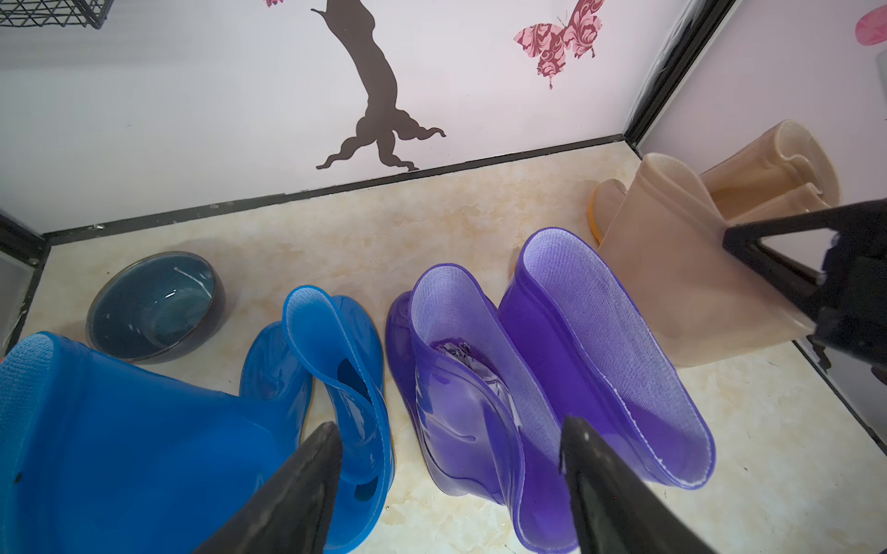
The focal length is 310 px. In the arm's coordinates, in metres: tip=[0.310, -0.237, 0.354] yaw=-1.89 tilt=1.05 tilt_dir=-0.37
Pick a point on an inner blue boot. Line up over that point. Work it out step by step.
Inner blue boot: pixel (136, 456)
Spot straight below the gripper: (424, 473)
Gap right in the image ≈ -0.179 m
Gap up in the image ≈ 0.003 m
Image right, in the arm's axes = (cos(yaw), sin(yaw)) = (cos(-1.89), sin(-1.89)) = (-0.314, -0.949)
Image up, in the arm's axes = (-sin(yaw), cos(yaw)) = (0.949, -0.314)
Move = gap right · image right + gap up · image up = -0.179 · (-0.314, -0.949) + 0.003 · (0.949, -0.314) = (0.059, 0.169) m
Target = tip + move = (0.310, -0.237) + (0.059, 0.169) = (0.369, -0.068) m
Length of the move = √(0.059² + 0.169²) = 0.179 m
Lined up before the move (within 0.02 m)? 0.179 ≥ 0.02, so no
